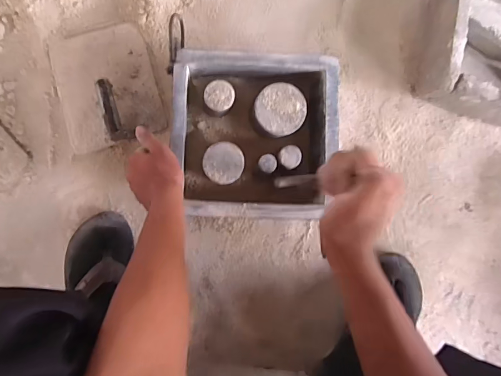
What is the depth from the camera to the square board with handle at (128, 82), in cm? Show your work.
Edge pixels: (76, 34), (107, 148)
True size across the view ≈ 19.8 cm
Size in the image = √((107 - 76)² + (148 - 34)²) = 118 px
Focal length ≈ 380 px
Distance from the camera = focal length · true size / size in the image = 380 · 19.8 / 118 = 63.8 cm
